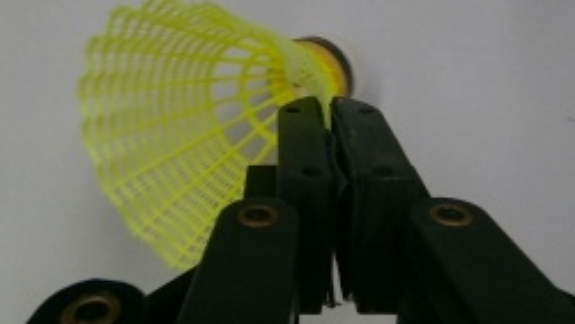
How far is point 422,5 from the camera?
180 mm

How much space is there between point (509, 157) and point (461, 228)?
97 millimetres

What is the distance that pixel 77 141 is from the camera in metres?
0.166

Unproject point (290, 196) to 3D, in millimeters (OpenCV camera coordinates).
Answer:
(1, 6, 83)

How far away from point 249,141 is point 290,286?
0.095m

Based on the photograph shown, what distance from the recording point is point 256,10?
0.183 m

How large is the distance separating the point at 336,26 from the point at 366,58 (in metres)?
0.017

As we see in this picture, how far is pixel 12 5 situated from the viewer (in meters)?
0.191

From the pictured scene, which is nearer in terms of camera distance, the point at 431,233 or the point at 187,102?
the point at 431,233

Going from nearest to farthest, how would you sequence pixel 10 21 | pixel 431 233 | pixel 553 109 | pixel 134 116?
pixel 431 233
pixel 134 116
pixel 553 109
pixel 10 21

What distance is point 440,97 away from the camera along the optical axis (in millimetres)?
165

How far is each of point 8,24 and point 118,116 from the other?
87 mm

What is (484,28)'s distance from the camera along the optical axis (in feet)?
0.572

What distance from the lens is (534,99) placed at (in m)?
0.162

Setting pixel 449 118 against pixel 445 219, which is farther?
pixel 449 118

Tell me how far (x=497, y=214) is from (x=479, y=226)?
86 millimetres

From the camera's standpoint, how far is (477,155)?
0.156 m

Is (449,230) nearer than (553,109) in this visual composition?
Yes

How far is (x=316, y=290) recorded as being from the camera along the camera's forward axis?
3.20 inches

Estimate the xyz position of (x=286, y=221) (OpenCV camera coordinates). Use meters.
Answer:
(0.000, 0.009, 0.073)

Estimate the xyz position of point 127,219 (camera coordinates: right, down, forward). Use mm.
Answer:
(-46, 16, 146)

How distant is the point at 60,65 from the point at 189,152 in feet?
0.233

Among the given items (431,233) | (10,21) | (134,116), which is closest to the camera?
(431,233)
